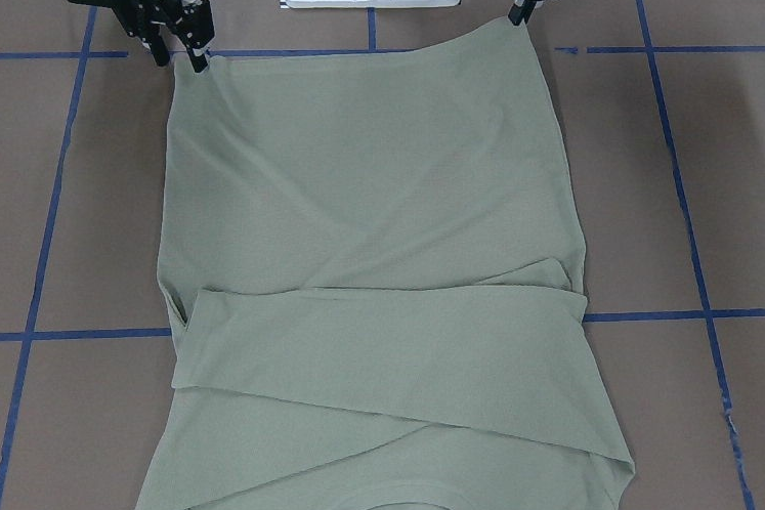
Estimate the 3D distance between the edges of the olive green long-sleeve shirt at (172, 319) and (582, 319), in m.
0.470
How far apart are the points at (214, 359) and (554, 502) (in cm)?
39.9
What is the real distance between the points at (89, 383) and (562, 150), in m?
0.634
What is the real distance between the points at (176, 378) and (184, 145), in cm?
30.8
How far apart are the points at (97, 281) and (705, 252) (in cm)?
74.4
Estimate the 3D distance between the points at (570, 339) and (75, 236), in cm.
60.6
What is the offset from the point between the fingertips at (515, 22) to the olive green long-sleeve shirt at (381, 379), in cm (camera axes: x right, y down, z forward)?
-16.4, 43.3, -9.7
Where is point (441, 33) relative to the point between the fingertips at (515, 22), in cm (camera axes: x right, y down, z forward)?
-9.1, -1.9, 11.9
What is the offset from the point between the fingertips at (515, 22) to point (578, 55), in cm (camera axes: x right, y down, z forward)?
10.4, 1.4, 11.6
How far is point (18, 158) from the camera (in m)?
0.907
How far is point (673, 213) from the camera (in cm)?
91.6
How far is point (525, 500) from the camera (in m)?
0.754
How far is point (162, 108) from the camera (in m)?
0.939
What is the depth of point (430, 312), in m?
0.823
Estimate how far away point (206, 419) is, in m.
0.770
